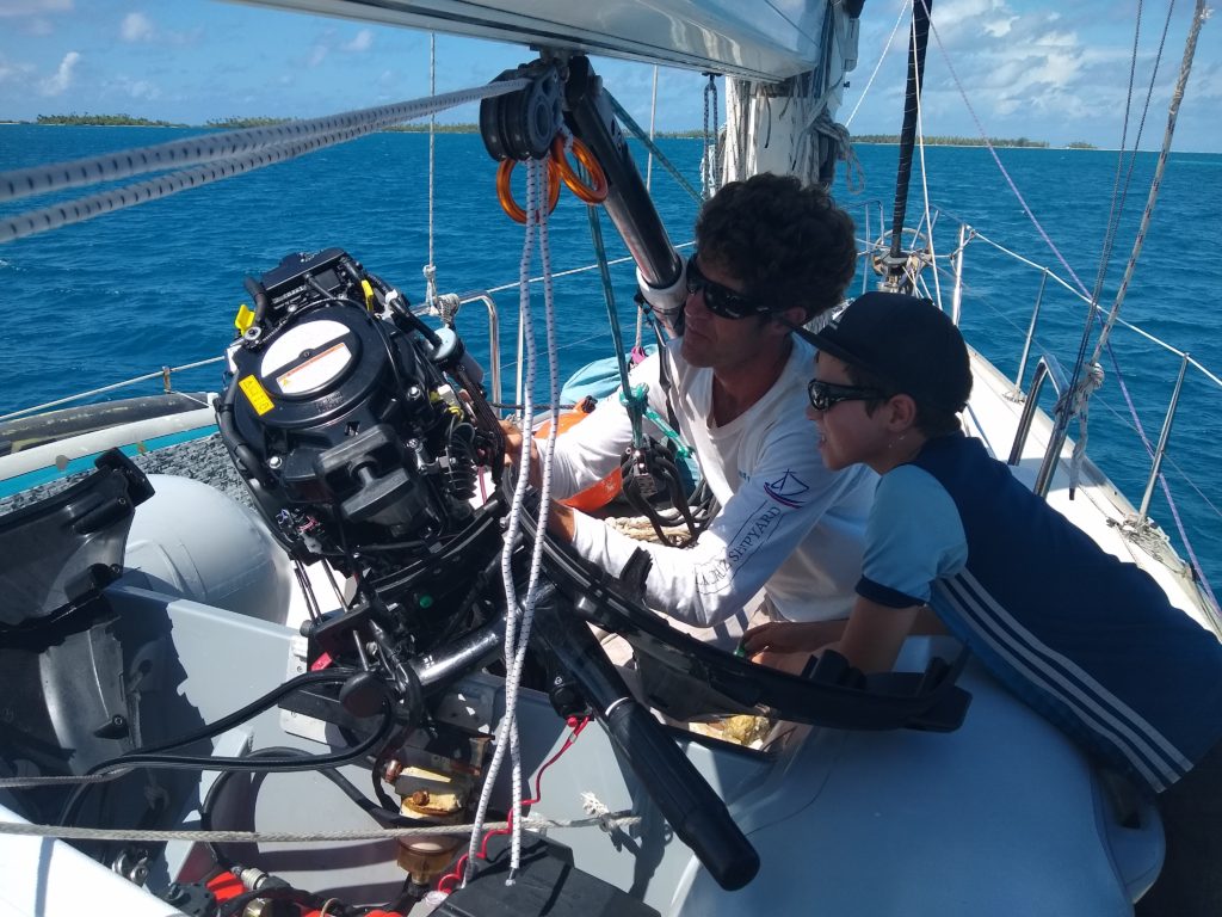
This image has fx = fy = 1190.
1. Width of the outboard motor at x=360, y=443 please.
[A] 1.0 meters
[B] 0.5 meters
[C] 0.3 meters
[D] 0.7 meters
[C] 0.3 meters
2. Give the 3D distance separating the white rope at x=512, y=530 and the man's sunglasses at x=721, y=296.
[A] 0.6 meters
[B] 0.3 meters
[A] 0.6 meters
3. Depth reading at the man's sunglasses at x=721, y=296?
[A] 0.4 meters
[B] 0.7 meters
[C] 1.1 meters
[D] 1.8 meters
[D] 1.8 meters
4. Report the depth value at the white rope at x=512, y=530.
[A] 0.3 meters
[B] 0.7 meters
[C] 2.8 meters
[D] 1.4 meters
[D] 1.4 meters
